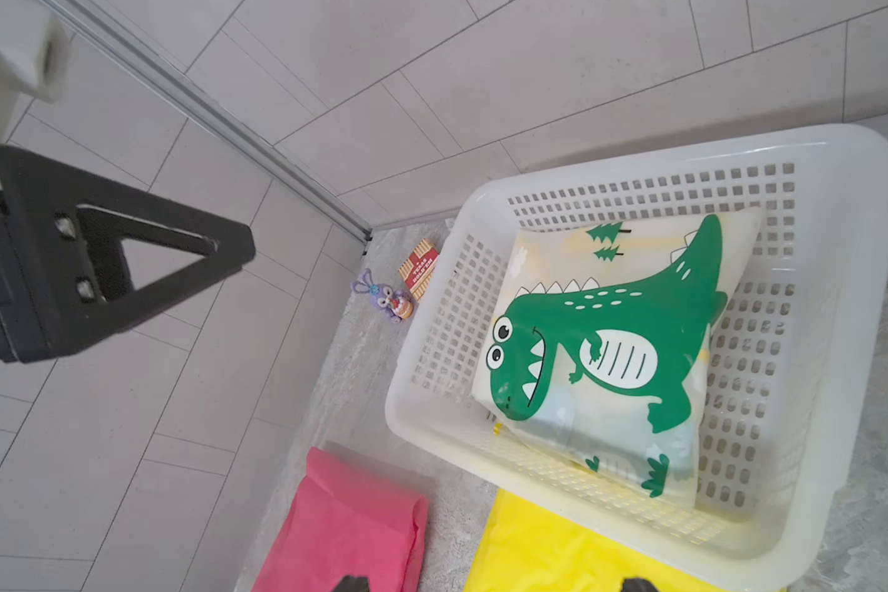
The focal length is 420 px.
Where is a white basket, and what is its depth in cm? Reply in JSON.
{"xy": [796, 329], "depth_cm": 32.5}
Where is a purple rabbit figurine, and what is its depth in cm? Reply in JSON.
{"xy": [391, 300], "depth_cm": 64.2}
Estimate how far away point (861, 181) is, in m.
0.245
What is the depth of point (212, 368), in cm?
69.1
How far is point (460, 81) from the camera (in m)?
0.459
